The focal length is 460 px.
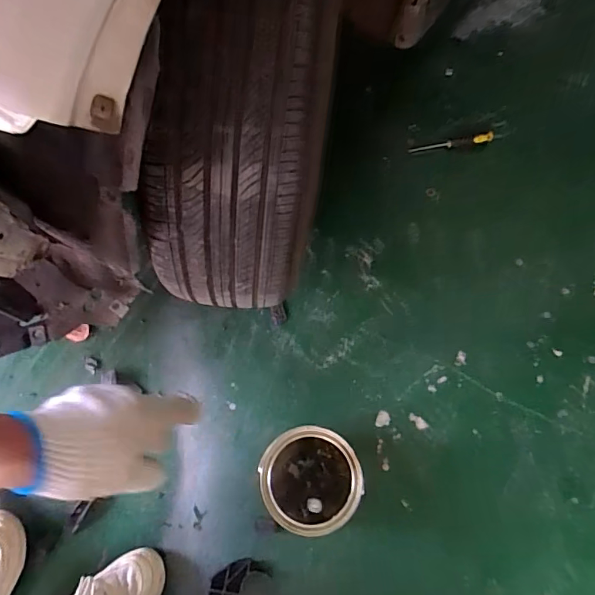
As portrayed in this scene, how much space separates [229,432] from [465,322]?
539 millimetres

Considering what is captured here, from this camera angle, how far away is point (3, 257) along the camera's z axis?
506 millimetres

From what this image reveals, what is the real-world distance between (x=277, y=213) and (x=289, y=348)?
18.63 inches

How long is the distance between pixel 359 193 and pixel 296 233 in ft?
1.881

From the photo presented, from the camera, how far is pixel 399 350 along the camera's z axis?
3.123ft

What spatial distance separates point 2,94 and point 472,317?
90.4 centimetres

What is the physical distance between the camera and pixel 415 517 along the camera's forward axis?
83.9 cm

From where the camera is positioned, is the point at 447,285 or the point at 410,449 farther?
the point at 447,285

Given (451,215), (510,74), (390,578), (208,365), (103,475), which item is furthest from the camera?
(510,74)

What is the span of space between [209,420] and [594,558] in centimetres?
74.4

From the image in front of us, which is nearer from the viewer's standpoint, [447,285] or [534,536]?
[534,536]

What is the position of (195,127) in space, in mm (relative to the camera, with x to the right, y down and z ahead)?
(-109, -182, 488)

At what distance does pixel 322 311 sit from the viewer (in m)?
0.984

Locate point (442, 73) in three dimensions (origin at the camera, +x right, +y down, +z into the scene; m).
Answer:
(0.390, -0.601, 1.228)

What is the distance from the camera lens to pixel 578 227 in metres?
1.038

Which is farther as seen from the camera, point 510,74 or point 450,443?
point 510,74

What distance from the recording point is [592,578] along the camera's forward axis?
80.1 cm

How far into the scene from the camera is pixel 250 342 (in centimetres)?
96.5

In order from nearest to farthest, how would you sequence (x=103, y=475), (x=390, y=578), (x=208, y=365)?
(x=103, y=475)
(x=390, y=578)
(x=208, y=365)

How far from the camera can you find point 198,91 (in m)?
0.472

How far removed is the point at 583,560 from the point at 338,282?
67.9cm

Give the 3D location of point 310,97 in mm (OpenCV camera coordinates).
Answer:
(13, -211, 484)

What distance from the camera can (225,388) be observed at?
3.079 ft
